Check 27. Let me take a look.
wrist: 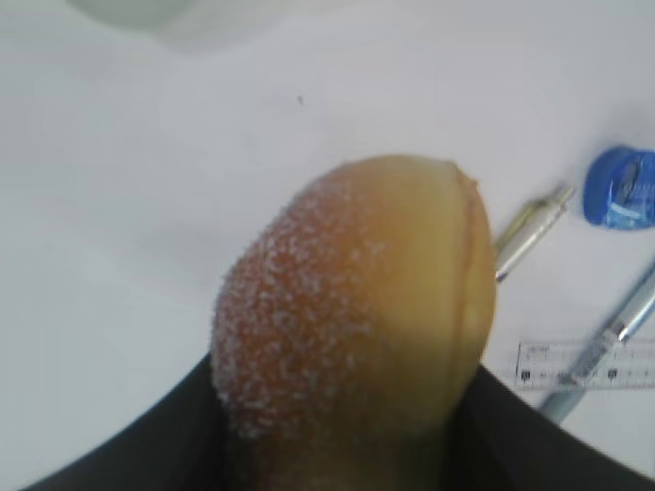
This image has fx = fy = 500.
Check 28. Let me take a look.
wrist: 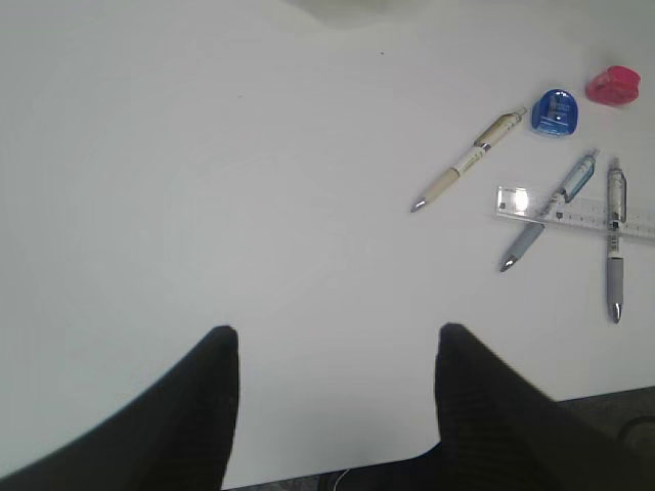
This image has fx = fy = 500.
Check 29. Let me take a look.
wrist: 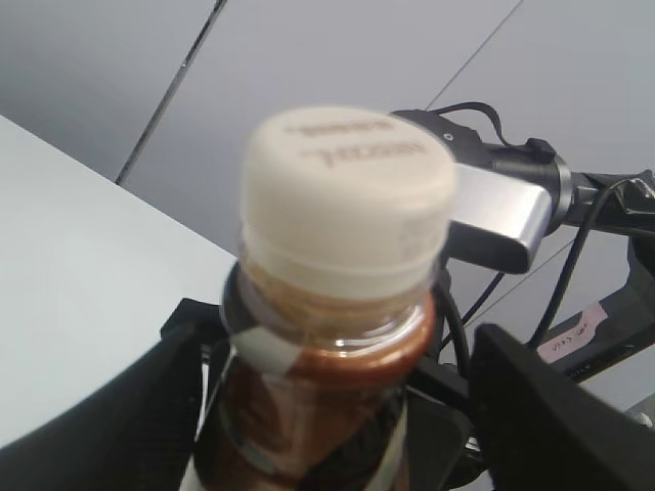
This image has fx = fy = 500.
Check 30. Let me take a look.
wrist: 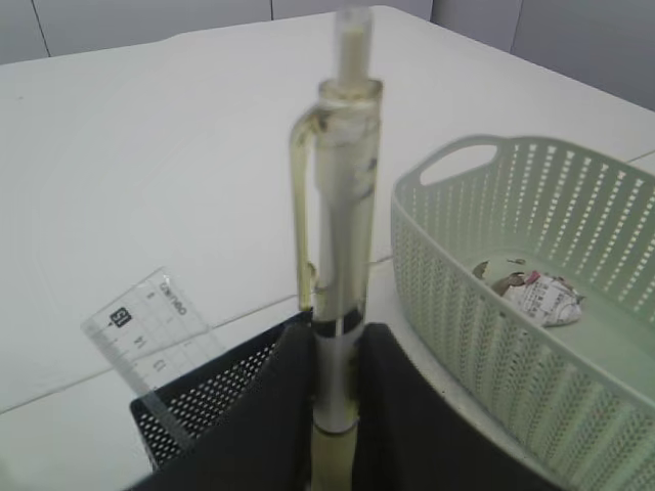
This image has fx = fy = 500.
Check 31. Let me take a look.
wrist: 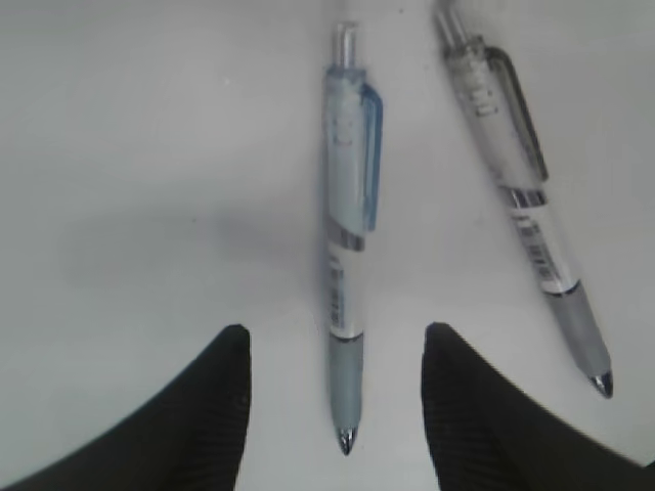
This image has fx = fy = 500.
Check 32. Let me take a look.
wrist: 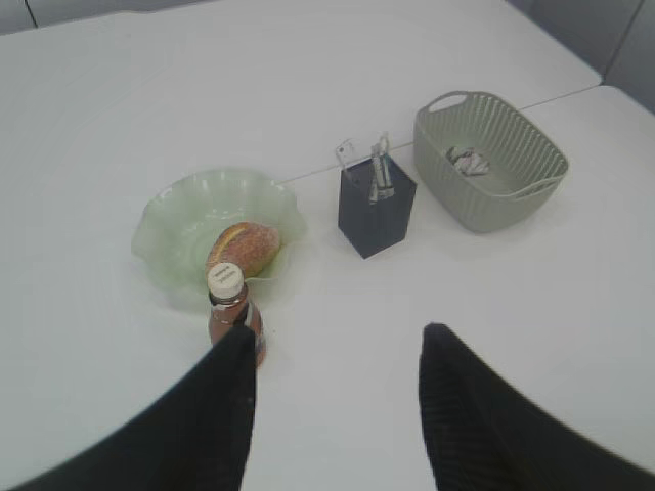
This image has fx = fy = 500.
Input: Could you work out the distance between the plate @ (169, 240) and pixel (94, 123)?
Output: Somewhere around 13.0 inches.
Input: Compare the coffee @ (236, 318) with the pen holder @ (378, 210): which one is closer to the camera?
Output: The coffee is nearer the lens.
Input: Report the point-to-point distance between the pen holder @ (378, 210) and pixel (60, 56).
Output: The distance is about 29.3 inches.
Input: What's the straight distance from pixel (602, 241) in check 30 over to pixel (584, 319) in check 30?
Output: I'd say 2.1 inches.
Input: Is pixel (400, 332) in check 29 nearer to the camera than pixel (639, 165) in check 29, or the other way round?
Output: pixel (400, 332) in check 29
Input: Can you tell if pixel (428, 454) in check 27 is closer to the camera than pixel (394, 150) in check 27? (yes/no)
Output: Yes.
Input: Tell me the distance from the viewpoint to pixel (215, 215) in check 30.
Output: It's about 16.3 inches away.
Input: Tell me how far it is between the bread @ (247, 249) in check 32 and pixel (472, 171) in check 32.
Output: About 15.0 inches.
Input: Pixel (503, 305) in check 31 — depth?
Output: About 6.9 inches from the camera.
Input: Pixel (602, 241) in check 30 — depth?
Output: I'd estimate 13.2 inches.
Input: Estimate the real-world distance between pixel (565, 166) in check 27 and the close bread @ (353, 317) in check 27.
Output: Roughly 8.7 inches in a straight line.
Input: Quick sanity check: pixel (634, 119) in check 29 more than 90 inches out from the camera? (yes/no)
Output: No.
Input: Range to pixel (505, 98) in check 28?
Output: Approximately 18.8 inches.
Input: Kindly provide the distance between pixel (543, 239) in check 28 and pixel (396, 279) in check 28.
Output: 5.4 inches or so.
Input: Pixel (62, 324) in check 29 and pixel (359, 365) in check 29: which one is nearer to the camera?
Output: Pretty sure it's pixel (359, 365) in check 29.
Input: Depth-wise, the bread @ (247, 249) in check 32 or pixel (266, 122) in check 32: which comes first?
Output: The bread @ (247, 249) in check 32 is in front.
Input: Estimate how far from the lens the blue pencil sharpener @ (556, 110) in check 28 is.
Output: The camera is 18.1 inches from the blue pencil sharpener @ (556, 110) in check 28.
